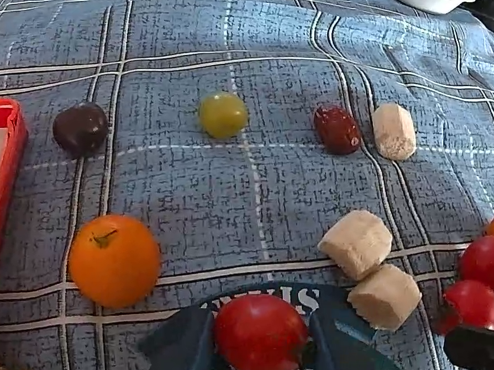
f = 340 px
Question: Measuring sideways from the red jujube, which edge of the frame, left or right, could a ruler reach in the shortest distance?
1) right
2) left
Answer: 1)

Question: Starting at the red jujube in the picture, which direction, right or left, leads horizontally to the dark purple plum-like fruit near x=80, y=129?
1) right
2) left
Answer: 2)

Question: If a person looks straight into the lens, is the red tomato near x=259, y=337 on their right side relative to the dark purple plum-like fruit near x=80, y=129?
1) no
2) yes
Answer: 1)

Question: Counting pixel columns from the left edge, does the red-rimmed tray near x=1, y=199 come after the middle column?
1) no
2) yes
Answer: 1)

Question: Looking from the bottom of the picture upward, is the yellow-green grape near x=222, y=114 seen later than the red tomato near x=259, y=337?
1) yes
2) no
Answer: 1)

